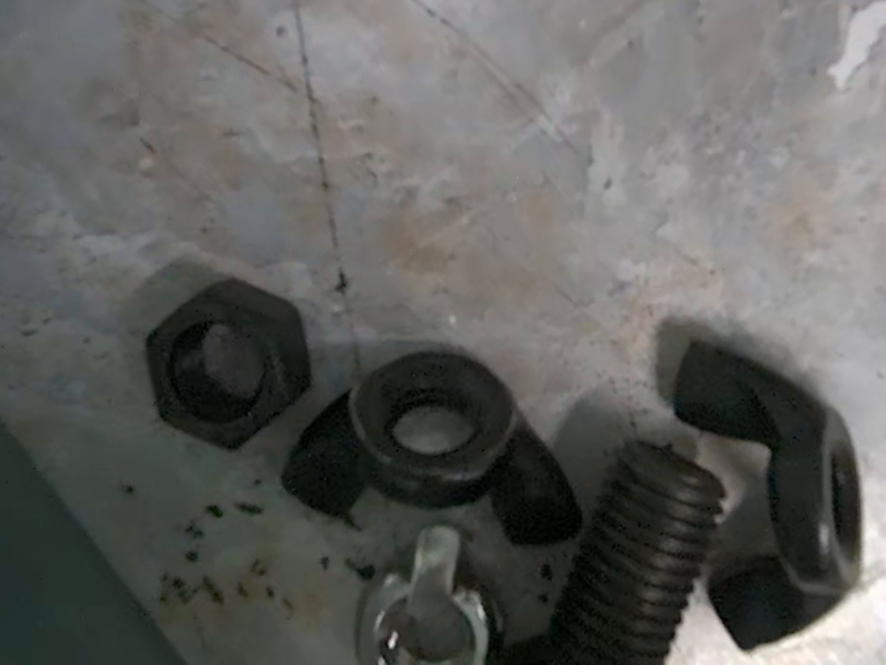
- Is the black nut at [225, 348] narrower than a width of 4 centimetres?
= yes
- Which way does the black nut need to move, left or right, to be horizontally centred in the photo?
= right
